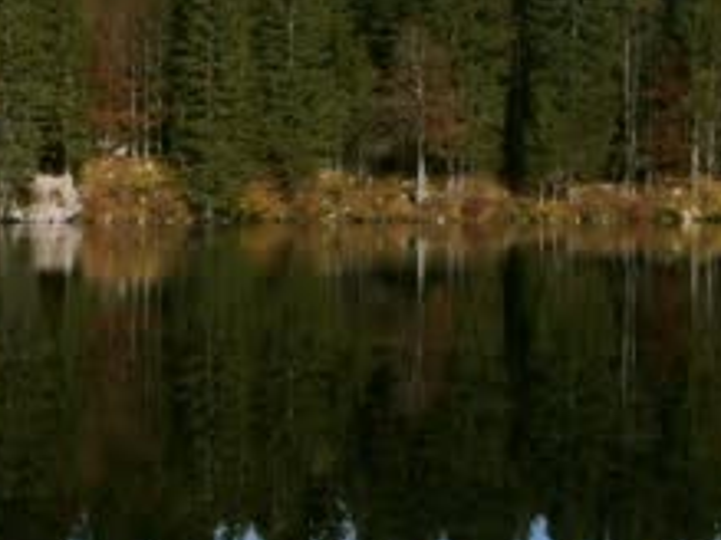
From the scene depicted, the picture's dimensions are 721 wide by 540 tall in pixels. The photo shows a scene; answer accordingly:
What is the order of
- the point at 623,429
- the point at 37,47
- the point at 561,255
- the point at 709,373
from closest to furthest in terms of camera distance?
the point at 623,429
the point at 709,373
the point at 561,255
the point at 37,47

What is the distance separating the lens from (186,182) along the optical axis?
69.3 meters

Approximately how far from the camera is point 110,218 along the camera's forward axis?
69.0 metres

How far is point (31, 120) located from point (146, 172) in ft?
19.4

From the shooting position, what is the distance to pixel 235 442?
20.0 metres

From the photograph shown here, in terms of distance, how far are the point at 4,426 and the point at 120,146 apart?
5481 centimetres

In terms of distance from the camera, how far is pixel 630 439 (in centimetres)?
2045

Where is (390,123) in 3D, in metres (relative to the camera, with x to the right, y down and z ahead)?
(1.12, -5.48, 74.45)

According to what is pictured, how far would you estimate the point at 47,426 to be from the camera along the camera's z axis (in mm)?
20695

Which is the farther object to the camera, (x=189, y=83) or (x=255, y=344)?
(x=189, y=83)

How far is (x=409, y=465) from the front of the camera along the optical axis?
62.0 ft

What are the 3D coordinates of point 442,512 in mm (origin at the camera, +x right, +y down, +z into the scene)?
(688, 2021, 16525)

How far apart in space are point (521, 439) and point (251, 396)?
3.95 m

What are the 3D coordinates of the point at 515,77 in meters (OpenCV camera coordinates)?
(6.11, -7.60, 78.40)

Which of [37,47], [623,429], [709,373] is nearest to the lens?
[623,429]

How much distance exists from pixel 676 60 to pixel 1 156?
27.0 m

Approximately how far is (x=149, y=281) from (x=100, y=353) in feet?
43.9

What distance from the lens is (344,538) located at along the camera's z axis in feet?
50.8

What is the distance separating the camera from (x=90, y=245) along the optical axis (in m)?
54.8

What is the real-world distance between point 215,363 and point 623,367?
540 centimetres

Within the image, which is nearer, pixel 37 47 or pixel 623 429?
pixel 623 429

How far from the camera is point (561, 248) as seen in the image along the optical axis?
2186 inches

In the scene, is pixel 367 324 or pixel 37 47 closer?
pixel 367 324
